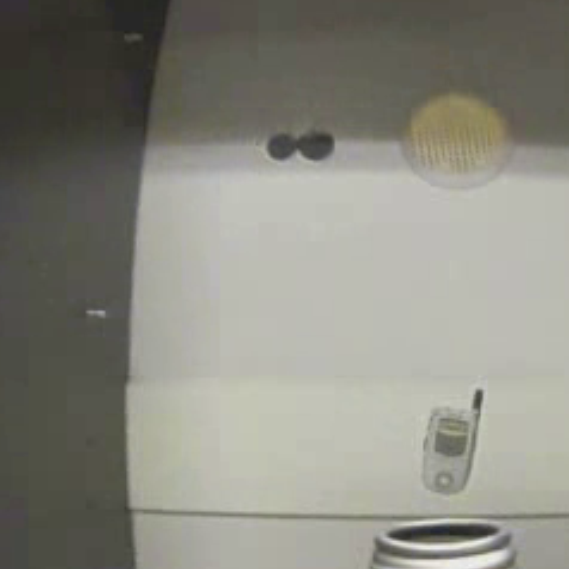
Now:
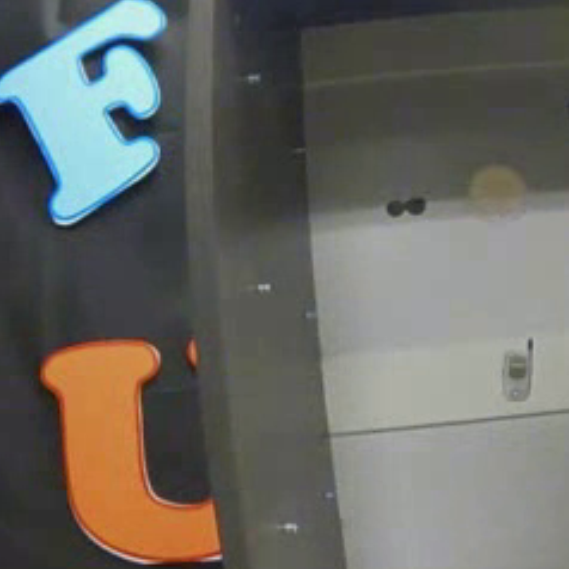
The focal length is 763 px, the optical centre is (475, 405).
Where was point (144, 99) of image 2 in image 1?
out of view
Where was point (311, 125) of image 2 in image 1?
[178, 13]
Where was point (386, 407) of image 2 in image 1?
[227, 476]
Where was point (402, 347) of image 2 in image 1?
[265, 380]
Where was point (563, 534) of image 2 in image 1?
out of view
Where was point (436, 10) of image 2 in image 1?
out of view
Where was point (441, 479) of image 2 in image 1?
out of view
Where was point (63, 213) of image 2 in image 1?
out of view
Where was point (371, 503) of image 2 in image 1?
out of view
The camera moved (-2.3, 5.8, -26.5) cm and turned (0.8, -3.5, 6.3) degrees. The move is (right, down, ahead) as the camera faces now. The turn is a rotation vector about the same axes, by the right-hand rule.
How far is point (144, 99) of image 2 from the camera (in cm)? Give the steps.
Same point in image 1: out of view, so can't triangulate
Depth ≈ 85.1 cm
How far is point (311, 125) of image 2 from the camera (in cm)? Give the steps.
Same point in image 1: (178, 13)
Lens distortion: too large to triangulate
Depth ≈ 64.8 cm
